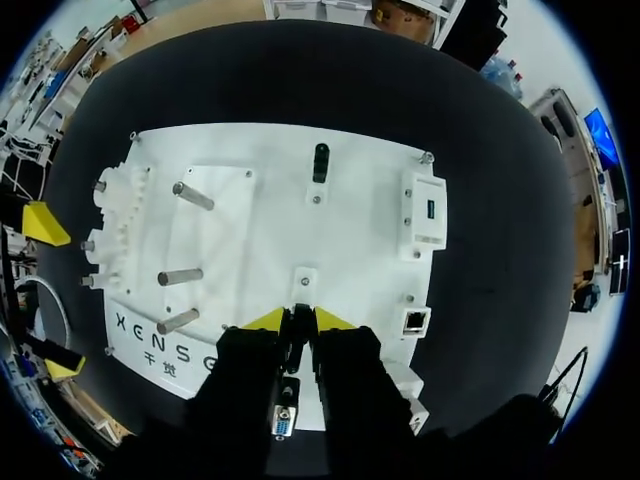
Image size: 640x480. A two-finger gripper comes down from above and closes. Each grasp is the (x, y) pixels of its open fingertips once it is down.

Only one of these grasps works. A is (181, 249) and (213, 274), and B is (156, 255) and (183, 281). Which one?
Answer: A

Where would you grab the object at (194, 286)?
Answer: [[188, 297], [193, 253]]

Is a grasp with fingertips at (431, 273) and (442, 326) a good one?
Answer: No

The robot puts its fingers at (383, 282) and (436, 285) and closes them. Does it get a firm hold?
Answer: No

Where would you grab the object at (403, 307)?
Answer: [[378, 321], [432, 318]]

